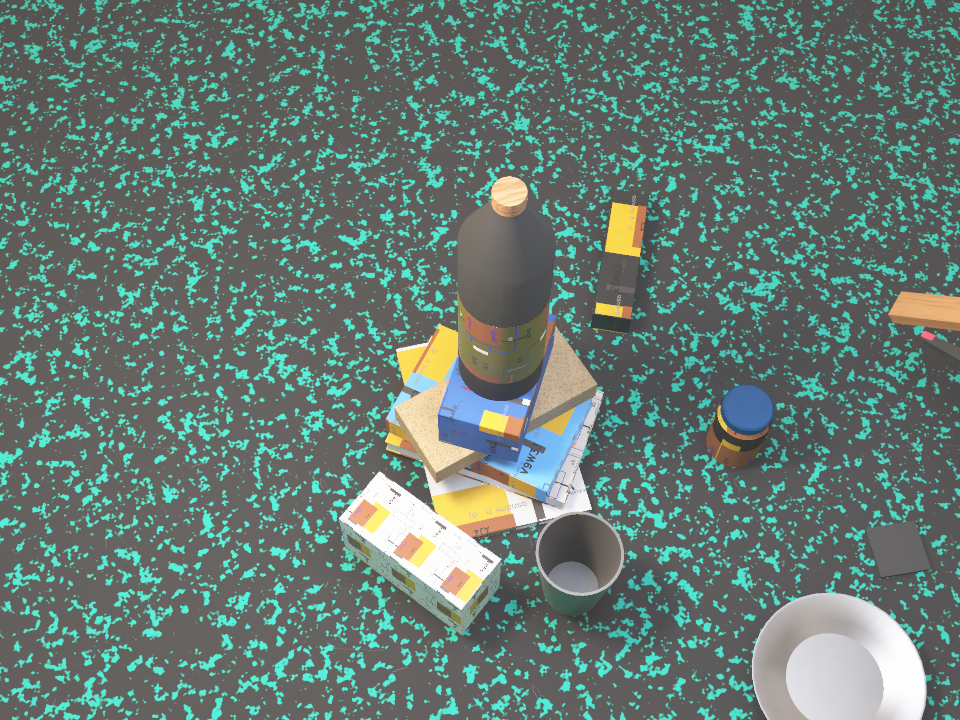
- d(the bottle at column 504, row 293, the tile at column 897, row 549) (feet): 2
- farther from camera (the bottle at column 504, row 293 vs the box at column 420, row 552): box
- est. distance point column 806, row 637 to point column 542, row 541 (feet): 1
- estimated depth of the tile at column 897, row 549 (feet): 5
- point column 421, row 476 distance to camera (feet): 5
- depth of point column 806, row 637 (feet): 5
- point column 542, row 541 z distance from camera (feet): 4
